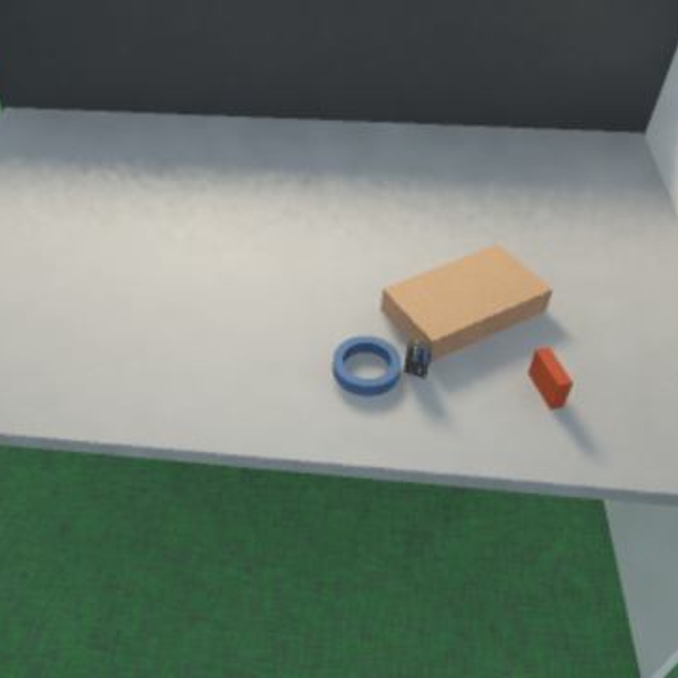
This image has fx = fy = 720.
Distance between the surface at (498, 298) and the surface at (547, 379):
17.0 cm
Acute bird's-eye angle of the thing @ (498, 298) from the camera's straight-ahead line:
57°
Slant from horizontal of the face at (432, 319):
0°
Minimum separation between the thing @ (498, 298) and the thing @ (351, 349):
4.2 cm
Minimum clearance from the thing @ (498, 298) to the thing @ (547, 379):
9.3 cm
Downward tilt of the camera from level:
46°
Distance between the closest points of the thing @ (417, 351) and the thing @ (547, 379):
15.5 cm
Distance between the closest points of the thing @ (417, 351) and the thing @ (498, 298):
2.2 cm
